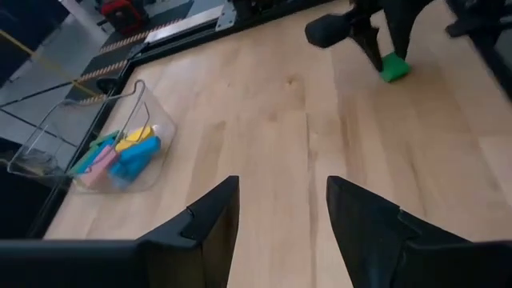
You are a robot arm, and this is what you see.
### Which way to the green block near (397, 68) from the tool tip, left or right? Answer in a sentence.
Relative to the end effector, the green block near (397, 68) falls on the right.

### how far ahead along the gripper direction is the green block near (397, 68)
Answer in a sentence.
The remaining forward travel before the fingers are even with the green block near (397, 68) is 27.9 cm.

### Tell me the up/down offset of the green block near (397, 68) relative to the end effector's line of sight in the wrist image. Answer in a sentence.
The up/down move of the end effector in its own frame that lines it up with the green block near (397, 68) is 3.6 cm up.

